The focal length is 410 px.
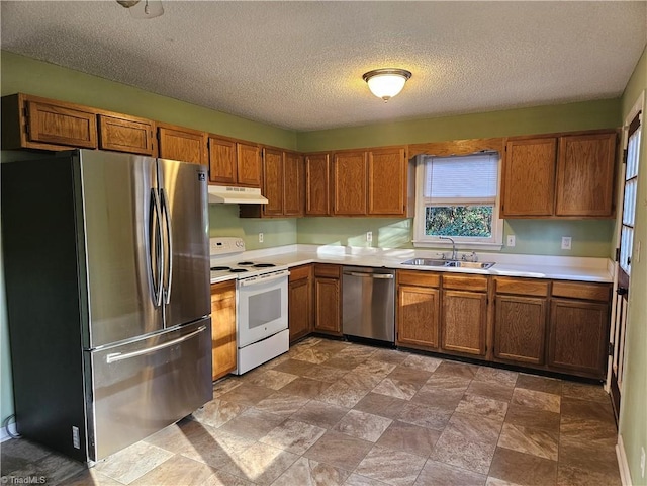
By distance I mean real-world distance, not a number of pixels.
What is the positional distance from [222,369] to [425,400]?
1633 millimetres

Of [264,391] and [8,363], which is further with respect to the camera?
[264,391]

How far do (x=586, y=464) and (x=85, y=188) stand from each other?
3.15 m

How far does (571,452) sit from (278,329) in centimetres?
249

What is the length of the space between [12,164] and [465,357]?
3810 millimetres

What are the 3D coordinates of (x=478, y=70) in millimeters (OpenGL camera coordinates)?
(1074, 1193, -2840)

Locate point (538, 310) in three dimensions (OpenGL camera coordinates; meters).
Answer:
(1.83, -0.57, -3.49)

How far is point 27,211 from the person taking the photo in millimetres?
2389

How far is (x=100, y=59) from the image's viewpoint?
2652 millimetres

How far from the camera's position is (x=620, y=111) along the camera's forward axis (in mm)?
3504

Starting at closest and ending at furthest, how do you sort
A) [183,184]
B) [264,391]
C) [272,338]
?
[183,184] → [264,391] → [272,338]

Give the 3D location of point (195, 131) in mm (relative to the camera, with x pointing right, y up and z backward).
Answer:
(-1075, 939, -3451)

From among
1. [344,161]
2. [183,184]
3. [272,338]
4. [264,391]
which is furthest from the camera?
[344,161]

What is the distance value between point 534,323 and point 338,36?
280cm

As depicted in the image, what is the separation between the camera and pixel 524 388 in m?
3.30

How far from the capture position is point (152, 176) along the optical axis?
97.3 inches

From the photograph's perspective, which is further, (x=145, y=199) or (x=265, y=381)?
(x=265, y=381)

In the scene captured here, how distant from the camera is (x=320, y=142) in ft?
16.7

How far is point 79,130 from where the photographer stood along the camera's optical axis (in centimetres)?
263

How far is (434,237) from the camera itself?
452cm

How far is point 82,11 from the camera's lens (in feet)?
6.61

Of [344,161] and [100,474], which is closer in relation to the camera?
[100,474]

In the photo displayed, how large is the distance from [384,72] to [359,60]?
0.24 m
